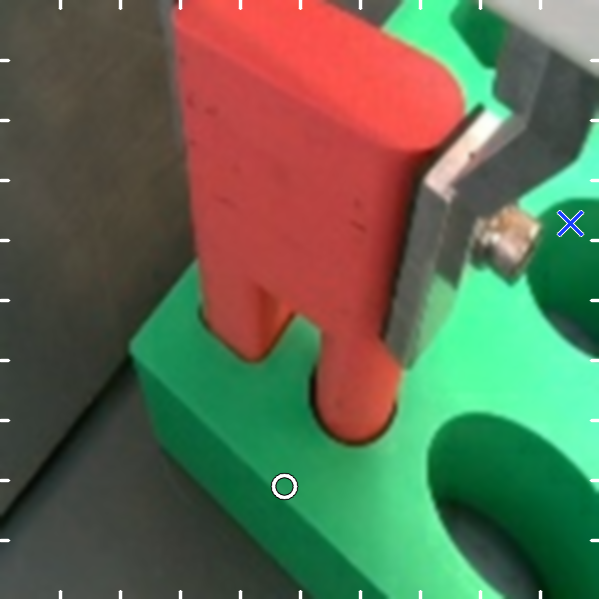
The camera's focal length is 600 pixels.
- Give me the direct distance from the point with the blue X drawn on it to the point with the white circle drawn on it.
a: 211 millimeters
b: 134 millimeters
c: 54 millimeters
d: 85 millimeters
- b
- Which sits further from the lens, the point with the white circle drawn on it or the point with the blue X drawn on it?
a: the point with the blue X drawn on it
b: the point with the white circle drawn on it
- a
